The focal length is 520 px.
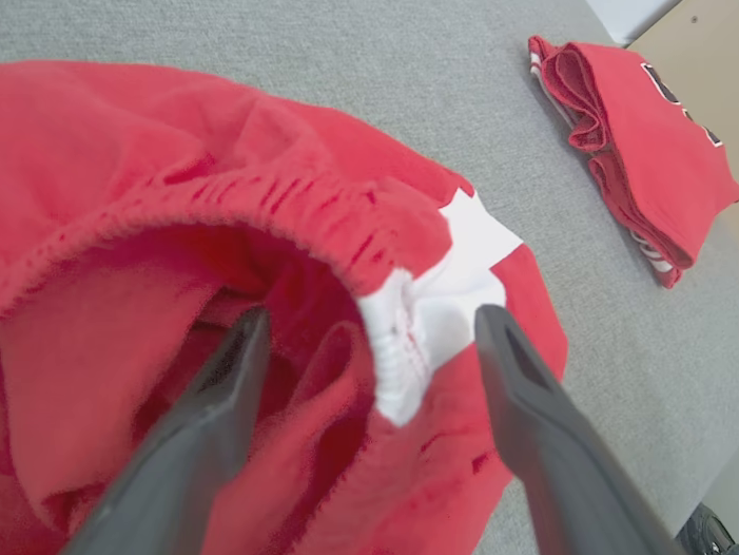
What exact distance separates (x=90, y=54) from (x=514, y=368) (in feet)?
0.614

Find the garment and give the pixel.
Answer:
(60, 169)

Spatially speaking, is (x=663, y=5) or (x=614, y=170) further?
(x=663, y=5)

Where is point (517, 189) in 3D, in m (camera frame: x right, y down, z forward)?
(0.084, -0.050, 0.294)

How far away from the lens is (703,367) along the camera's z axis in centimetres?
35.2

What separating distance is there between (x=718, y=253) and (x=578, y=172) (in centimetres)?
19.9

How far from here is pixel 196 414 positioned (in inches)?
3.18

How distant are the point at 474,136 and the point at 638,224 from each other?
0.409 ft

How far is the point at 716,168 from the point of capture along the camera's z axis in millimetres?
406

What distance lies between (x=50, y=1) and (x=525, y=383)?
0.703 feet

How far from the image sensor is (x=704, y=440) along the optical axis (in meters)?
0.327

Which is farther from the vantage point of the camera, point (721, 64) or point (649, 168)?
point (721, 64)

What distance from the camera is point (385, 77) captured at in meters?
0.274

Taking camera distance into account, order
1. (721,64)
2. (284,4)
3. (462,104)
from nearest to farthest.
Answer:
(284,4) < (462,104) < (721,64)

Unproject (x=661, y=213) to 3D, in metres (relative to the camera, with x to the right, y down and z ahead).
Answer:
(0.186, -0.041, 0.326)

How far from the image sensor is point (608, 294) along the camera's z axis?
0.308 meters

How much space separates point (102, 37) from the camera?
193mm

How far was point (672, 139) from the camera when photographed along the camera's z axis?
376mm
